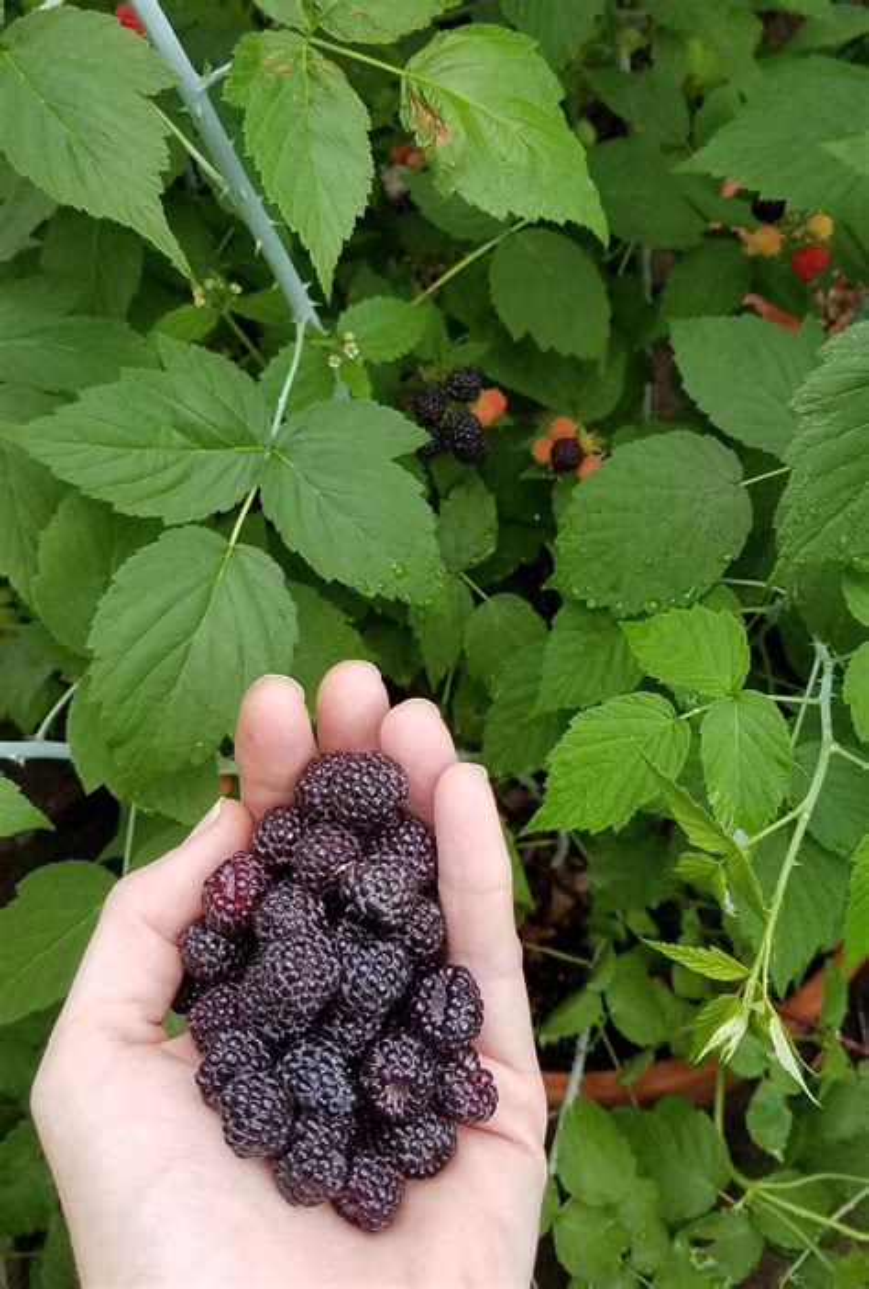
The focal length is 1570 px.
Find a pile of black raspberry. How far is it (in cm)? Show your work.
Pixel: (334, 998)
Endpoints: (316, 760), (356, 1225)
Apparent size = √((356 - 316)² + (1225 - 760)²) = 467 px
Real size ≈ 9.3 cm
Distance from the camera = focal length · real size / apparent size = 1570 · 9.3 / 467 = 31.3 cm
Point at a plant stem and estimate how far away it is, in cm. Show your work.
Pixel: (468, 261)
Endpoints: (411, 303), (527, 220)
Apparent size = √((527 - 411)² + (303 - 220)²) = 143 px
Real size ≈ 3.8 cm
Distance from the camera = focal length · real size / apparent size = 1570 · 3.8 / 143 = 41.7 cm
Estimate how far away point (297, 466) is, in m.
0.343
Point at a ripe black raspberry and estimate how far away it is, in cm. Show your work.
Pixel: (352, 789)
Endpoints: (296, 791), (406, 787)
Apparent size = √((406 - 296)² + (791 - 787)²) = 110 px
Real size ≈ 2.3 cm
Distance from the camera = focal length · real size / apparent size = 1570 · 2.3 / 110 = 32.8 cm
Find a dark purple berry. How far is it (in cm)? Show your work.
Pixel: (448, 1009)
Endpoints: (444, 1051), (450, 965)
Apparent size = √((450 - 444)² + (1051 - 965)²) = 86 px
Real size ≈ 1.7 cm
Distance from the camera = focal length · real size / apparent size = 1570 · 1.7 / 86 = 31.0 cm
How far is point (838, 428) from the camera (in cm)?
31.2
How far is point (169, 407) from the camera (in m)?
0.339
